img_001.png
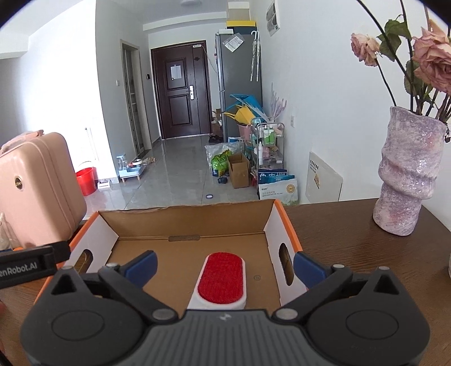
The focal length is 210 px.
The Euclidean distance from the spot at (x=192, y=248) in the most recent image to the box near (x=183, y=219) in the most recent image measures 0.052 metres.
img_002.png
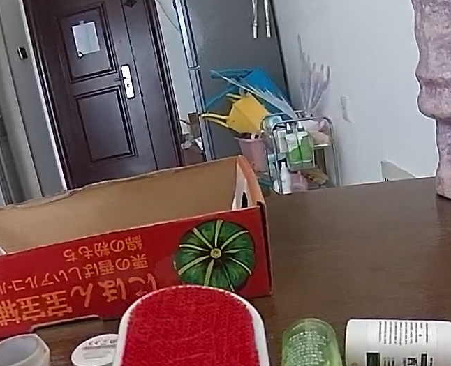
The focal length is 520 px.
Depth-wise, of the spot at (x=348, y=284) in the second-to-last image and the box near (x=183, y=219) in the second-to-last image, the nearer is the spot at (x=348, y=284) in the second-to-last image.
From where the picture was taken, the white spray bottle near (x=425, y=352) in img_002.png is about 0.245 metres away.
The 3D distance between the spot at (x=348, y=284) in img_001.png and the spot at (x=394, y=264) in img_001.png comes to 0.309 metres.
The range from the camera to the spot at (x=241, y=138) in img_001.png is 2.549 metres.
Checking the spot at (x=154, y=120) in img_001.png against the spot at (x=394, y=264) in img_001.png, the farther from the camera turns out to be the spot at (x=154, y=120) in img_001.png.
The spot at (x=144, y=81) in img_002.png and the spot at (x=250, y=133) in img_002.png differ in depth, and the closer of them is the spot at (x=250, y=133) in img_002.png.
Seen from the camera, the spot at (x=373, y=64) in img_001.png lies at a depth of 0.245 metres.
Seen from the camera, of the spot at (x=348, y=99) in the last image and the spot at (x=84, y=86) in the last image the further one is the spot at (x=84, y=86) in the last image.
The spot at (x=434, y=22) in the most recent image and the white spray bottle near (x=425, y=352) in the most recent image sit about 0.399 metres from each other.
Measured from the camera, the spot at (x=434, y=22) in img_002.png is 0.516 metres away.
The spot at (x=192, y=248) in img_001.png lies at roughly 0.350 metres from the camera.
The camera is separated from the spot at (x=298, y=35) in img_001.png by 1.024 metres.
